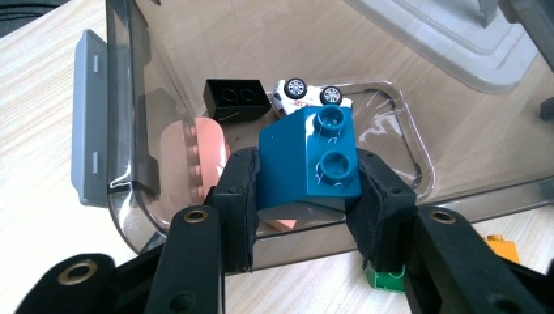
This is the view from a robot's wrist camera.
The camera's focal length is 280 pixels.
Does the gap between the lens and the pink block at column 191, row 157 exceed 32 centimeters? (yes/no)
No.
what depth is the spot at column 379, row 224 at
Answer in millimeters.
70 millimeters.
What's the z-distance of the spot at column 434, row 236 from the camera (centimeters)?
6 centimeters.
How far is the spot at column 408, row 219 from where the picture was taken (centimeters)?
7 centimeters.
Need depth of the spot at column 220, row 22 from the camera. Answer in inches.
12 inches.
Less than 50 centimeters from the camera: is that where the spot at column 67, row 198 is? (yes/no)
Yes.
